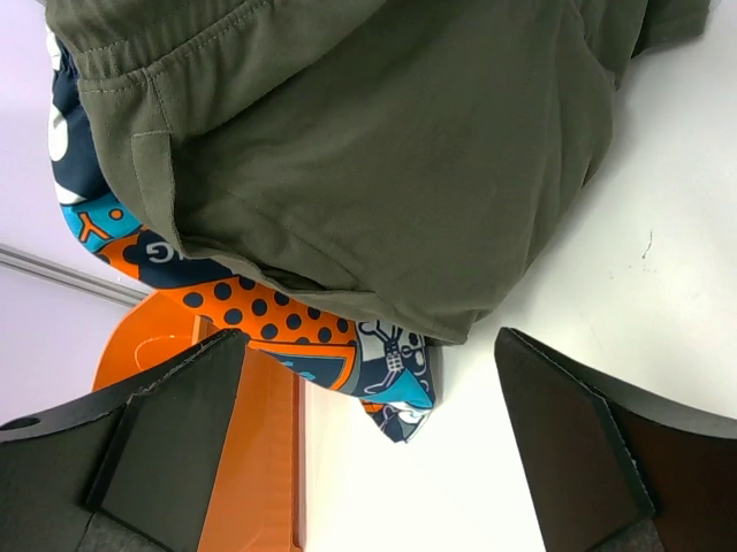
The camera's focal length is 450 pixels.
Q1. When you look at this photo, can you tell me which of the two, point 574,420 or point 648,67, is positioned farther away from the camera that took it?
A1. Point 648,67 is the farther one.

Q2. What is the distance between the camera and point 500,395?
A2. Point 500,395 sits about 40 centimetres away.

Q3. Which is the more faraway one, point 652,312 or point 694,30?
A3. Point 694,30.

